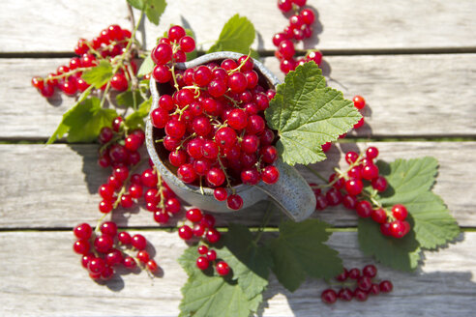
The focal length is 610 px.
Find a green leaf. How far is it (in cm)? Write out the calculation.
Location: (419, 212)
Edges: (397, 268), (423, 158)
Apparent size = √((423 − 397)² + (268 − 158)²) = 113 px
Actual size ≈ 8.6 cm
Depth = focal length × actual size / apparent size = 610 × 8.6 / 113 = 46.4 cm
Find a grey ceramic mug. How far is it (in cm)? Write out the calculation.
Location: (251, 195)
Edges: (150, 89), (305, 218)
Apparent size = √((305 − 150)² + (218 − 89)²) = 202 px
Actual size ≈ 12.4 cm
Depth = focal length × actual size / apparent size = 610 × 12.4 / 202 = 37.4 cm
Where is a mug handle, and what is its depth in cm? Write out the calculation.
Location: (290, 192)
Edges: (275, 162), (309, 216)
Apparent size = √((309 − 275)² + (216 − 162)²) = 64 px
Actual size ≈ 3.9 cm
Depth = focal length × actual size / apparent size = 610 × 3.9 / 64 = 37.2 cm
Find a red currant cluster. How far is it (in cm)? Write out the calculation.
Location: (215, 123)
Edges: (168, 32), (242, 204)
Apparent size = √((242 − 168)² + (204 − 32)²) = 187 px
Actual size ≈ 10.8 cm
Depth = focal length × actual size / apparent size = 610 × 10.8 / 187 = 35.2 cm
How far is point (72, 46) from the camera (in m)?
0.483
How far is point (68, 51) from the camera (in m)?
0.483
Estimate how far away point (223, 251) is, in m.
0.453
